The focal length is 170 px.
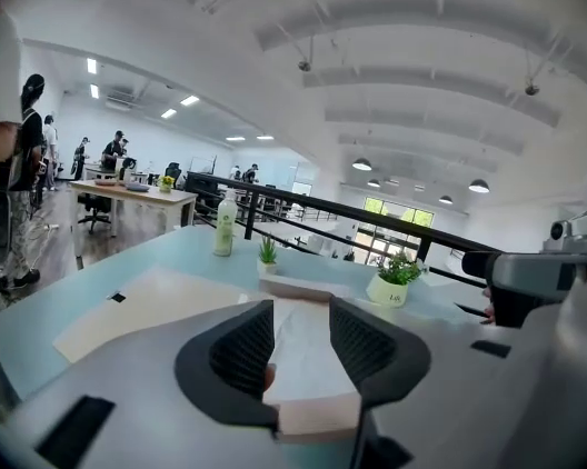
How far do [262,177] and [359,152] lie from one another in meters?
3.675

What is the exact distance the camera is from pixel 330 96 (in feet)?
11.169

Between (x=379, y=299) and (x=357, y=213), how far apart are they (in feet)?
2.209

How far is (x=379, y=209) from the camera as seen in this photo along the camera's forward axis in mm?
5889

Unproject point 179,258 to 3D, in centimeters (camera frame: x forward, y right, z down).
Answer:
(45.8, -34.4, 7.7)

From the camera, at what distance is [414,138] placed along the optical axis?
12.741 ft

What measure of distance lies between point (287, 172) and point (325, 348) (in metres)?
5.404

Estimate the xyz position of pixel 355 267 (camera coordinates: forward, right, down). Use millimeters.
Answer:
(731, 278, 152)

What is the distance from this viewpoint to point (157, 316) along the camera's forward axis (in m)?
0.247

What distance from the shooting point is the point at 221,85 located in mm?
1937

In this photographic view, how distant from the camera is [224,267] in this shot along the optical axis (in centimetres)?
49.0

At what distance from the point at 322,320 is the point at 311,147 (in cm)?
500.2

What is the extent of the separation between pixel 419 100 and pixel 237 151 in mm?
5471

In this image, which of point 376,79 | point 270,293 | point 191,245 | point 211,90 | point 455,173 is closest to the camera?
point 270,293

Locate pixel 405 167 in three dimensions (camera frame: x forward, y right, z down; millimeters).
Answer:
(5097, 4069, -2407)

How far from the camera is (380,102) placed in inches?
121.15

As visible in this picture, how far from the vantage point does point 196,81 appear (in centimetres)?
163.7

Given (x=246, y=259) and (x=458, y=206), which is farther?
(x=458, y=206)

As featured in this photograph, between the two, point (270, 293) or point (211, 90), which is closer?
point (270, 293)

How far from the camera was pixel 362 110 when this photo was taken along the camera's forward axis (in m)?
3.649

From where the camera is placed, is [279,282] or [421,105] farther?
[421,105]

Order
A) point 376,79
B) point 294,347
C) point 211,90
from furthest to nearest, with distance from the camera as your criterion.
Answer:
point 376,79 → point 211,90 → point 294,347

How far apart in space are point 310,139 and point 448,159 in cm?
436.7
